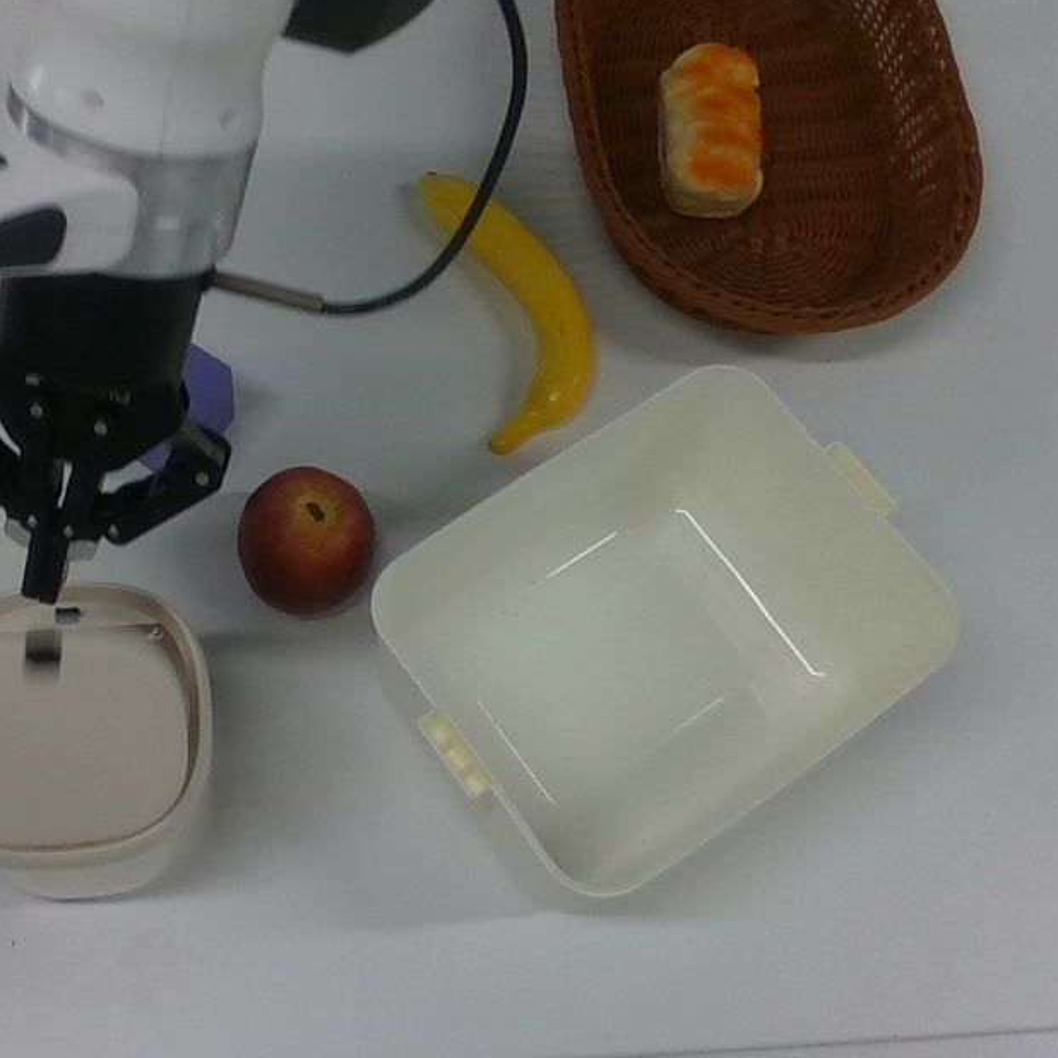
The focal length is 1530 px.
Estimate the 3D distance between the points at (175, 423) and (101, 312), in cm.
7.1
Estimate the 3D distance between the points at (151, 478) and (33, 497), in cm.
4.8
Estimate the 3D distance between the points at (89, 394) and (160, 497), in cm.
6.9
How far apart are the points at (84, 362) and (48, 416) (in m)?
0.05
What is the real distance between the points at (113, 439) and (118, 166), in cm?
12.8
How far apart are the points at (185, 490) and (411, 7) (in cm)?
20.8
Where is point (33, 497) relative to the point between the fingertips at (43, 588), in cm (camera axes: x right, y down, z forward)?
0.4, -4.1, -4.3
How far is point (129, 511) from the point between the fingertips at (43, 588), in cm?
7.1
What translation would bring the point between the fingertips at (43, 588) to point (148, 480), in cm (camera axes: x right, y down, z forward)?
4.9, -4.7, -3.2
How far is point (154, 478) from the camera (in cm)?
62.5
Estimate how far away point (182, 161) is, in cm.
50.1
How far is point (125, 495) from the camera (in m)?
0.64
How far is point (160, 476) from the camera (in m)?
0.62
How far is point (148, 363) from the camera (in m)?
0.56
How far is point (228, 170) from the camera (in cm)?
51.4
